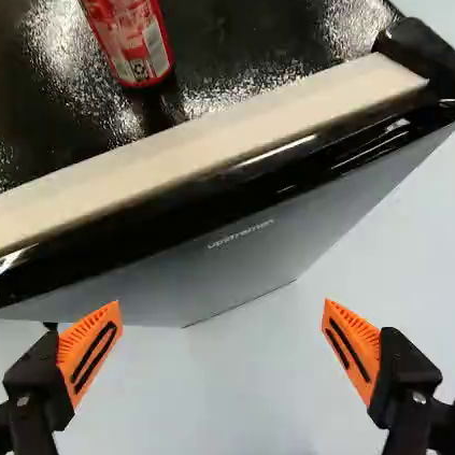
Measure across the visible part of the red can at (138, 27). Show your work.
Physical size ≈ 5.2 cm
Endpoints: (97, 38), (162, 22)
Apparent size = √((162 − 97)² + (38 − 22)²) = 67 px
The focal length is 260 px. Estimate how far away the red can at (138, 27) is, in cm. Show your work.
Distance = focal length × physical size ÷ apparent size = 260 × 5.2 ÷ 67 = 20.2 cm
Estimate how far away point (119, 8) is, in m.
0.176
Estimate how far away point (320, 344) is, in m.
0.896
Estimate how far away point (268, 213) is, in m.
0.231
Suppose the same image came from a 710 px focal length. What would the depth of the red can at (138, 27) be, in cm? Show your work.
Distance = focal length × physical size ÷ apparent size = 710 × 5.2 ÷ 67 = 55.1 cm
